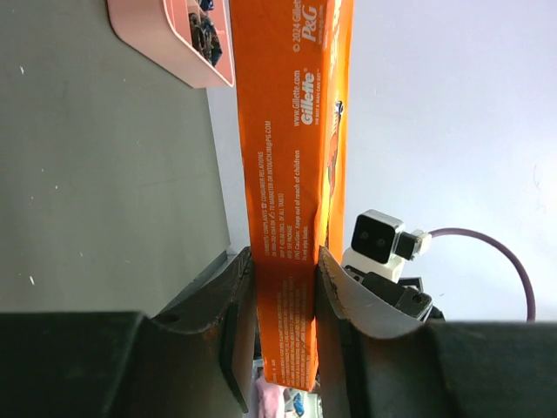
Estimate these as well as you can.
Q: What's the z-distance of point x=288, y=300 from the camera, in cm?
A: 12.8 cm
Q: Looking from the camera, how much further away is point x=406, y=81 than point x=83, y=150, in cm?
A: 40.6 cm
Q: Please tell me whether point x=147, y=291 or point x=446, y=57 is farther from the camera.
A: point x=446, y=57
